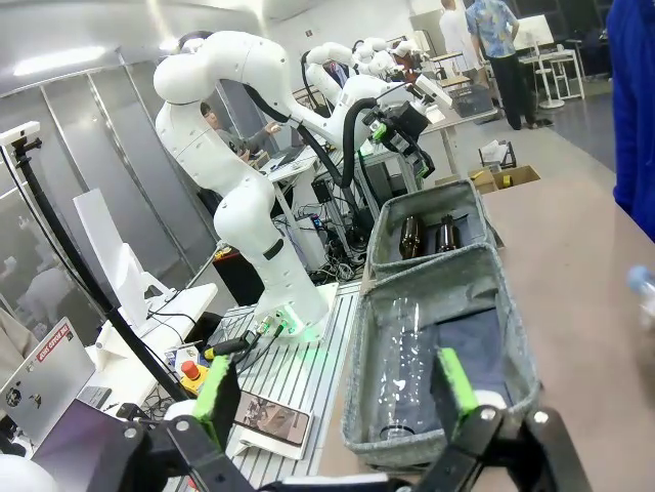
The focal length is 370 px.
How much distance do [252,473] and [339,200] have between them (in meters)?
2.285

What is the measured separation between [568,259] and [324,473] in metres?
0.527

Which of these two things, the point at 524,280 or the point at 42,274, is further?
the point at 42,274

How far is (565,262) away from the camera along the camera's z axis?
554mm

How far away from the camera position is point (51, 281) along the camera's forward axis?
6.889 ft

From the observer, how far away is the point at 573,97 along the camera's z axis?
14.602ft

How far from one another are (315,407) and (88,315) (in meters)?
2.434

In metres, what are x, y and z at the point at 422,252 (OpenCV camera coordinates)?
(0.201, -0.004, 0.768)

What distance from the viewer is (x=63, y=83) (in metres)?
2.344

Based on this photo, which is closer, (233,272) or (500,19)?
(233,272)

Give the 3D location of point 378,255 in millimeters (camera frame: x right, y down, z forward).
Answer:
(101, 3, 733)

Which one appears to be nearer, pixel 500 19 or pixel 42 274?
pixel 42 274

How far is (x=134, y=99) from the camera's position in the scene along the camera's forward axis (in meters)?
3.136

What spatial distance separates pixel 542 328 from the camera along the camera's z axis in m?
0.469

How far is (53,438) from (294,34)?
241.59 inches

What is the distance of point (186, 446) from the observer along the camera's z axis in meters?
0.084

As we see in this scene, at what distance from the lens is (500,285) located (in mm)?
453

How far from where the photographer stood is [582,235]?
58.8cm

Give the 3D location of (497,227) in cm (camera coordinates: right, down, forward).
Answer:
(37.0, -5.9, 74.2)

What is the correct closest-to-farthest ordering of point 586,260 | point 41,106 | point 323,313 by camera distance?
point 586,260 < point 323,313 < point 41,106

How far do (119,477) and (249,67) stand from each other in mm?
743

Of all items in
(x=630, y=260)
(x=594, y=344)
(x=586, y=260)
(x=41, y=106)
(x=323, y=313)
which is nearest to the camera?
(x=594, y=344)

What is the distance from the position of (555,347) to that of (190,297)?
3.440ft
